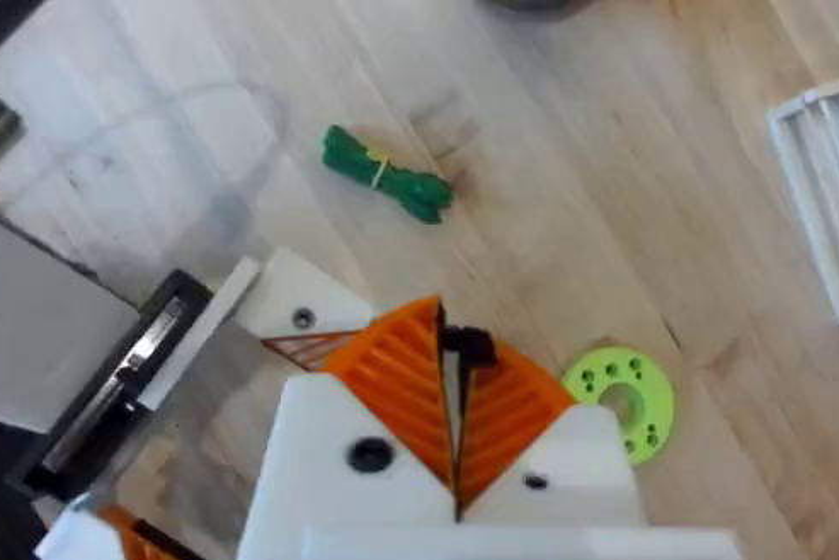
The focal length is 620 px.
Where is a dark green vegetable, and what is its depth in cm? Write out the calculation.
Position in the image: (387, 171)
Edge pixels: (322, 145), (446, 207)
Span in the image = √((446 - 322)² + (207 - 145)²) = 139 px
Real span ≈ 9.7 cm
Depth = focal length × real span / span in the image = 620 × 9.7 / 139 = 43.3 cm
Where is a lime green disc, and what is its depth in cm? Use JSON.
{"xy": [632, 399], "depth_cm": 47.3}
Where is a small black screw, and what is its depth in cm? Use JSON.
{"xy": [472, 349], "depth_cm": 18.1}
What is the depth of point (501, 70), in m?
0.48
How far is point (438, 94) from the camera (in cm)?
47.3
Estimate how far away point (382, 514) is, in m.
0.12
